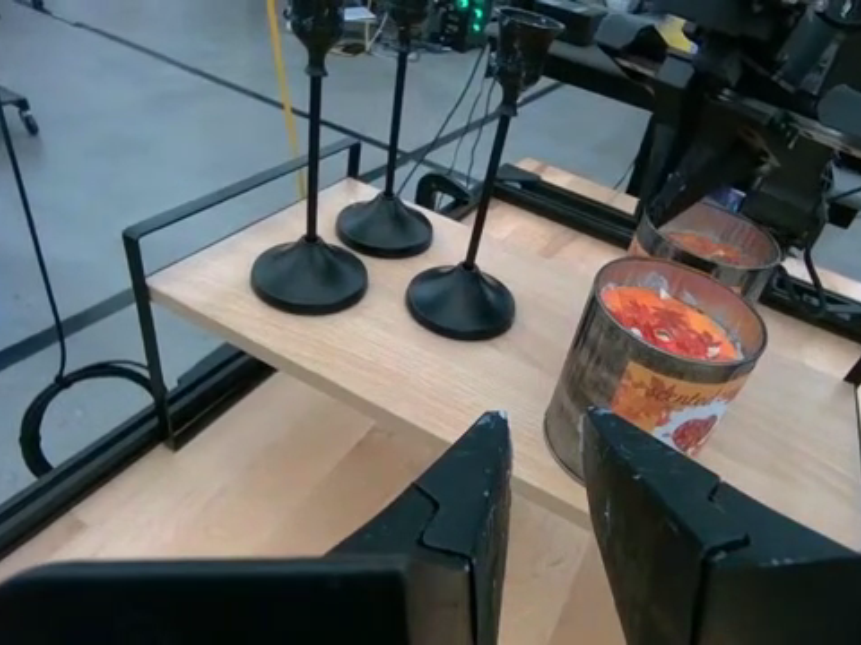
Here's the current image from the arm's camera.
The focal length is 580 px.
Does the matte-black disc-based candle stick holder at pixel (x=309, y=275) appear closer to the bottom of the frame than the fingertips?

no

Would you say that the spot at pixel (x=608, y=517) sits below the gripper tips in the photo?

yes

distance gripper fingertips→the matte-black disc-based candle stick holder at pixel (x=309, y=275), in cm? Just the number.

25.7

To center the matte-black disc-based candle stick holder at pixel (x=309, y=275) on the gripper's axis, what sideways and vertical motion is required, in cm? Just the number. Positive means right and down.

-11.4, 3.0

